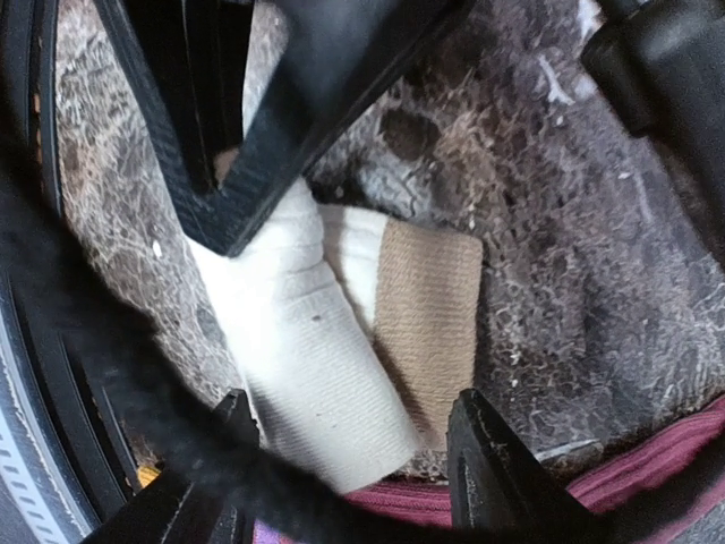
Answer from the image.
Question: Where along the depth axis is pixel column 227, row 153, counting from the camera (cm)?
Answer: 8.2 cm

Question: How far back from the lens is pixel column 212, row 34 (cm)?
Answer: 7.0 cm

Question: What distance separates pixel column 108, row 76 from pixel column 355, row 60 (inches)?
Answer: 4.9 in

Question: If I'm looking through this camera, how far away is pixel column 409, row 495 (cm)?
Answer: 12.0 cm

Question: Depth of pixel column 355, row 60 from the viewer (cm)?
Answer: 4.2 cm

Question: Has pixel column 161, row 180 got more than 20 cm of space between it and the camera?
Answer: no

